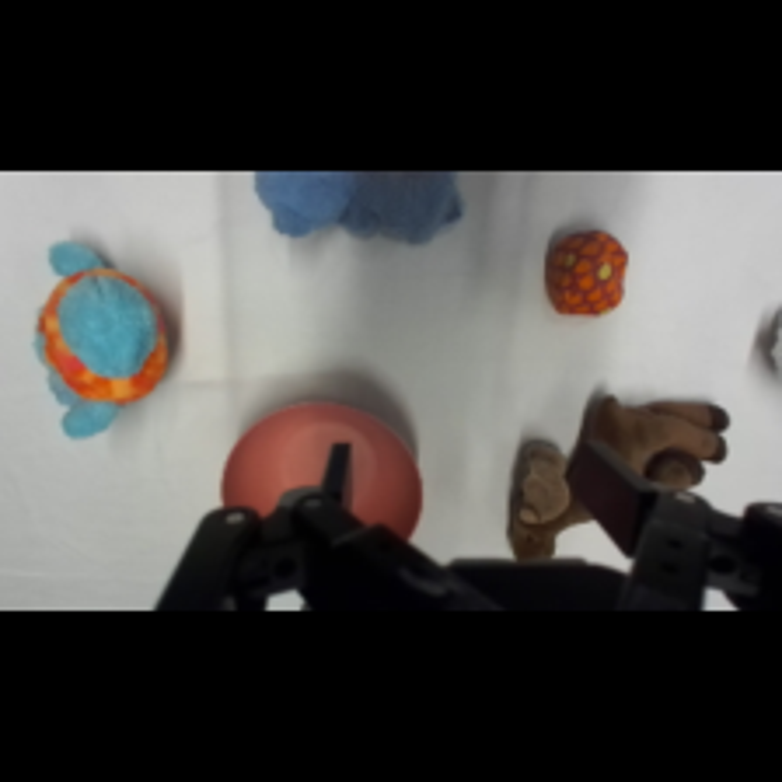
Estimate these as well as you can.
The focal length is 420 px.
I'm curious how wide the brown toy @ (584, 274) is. About 54 millimeters.
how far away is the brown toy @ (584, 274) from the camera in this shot About 321 millimeters.
